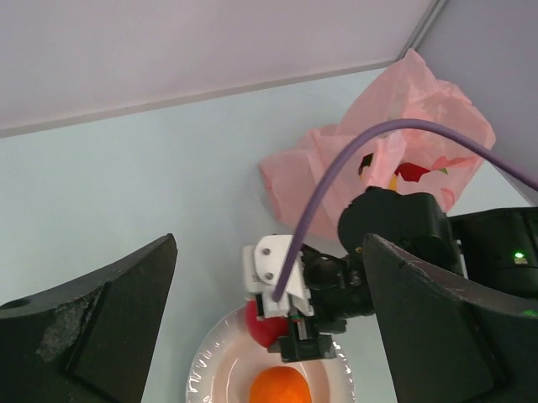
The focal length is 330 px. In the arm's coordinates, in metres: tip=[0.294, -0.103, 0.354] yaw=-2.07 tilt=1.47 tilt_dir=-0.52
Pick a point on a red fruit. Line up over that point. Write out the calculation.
Red fruit: at (264, 331)
Where the gripper would land: (218, 351)
Gap right in the image ≈ 0.042 m
Gap up in the image ≈ 0.009 m
Image right, in the arm's axes = (cos(yaw), sin(yaw)) = (cos(-2.07), sin(-2.07)) = (-0.479, -0.878)
Image up, in the arm's axes = (-sin(yaw), cos(yaw)) = (0.878, -0.479)
Move = gap right · image right + gap up · image up = 0.042 · (-0.479, -0.878) + 0.009 · (0.878, -0.479) = (-0.012, -0.041) m
Target = tip + move = (0.294, -0.103) + (-0.012, -0.041) = (0.282, -0.144) m
Length of the move = √((-0.012)² + (-0.041)²) = 0.043 m
Lined up already (within 0.02 m)? 0.043 ≥ 0.02, so no
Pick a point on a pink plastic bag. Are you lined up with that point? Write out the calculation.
Pink plastic bag: at (417, 171)
Where the gripper would land: (218, 351)
Gap right in the image ≈ 0.281 m
Gap up in the image ≈ 0.251 m
Image right, in the arm's axes = (cos(yaw), sin(yaw)) = (cos(-2.07), sin(-2.07)) = (-0.479, -0.878)
Image up, in the arm's axes = (-sin(yaw), cos(yaw)) = (0.878, -0.479)
Move = gap right · image right + gap up · image up = 0.281 · (-0.479, -0.878) + 0.251 · (0.878, -0.479) = (0.086, -0.367) m
Target = tip + move = (0.294, -0.103) + (0.086, -0.367) = (0.380, -0.470) m
Length of the move = √(0.086² + (-0.367)²) = 0.377 m
Lined up (within 0.02 m)? 0.377 ≥ 0.02, so no
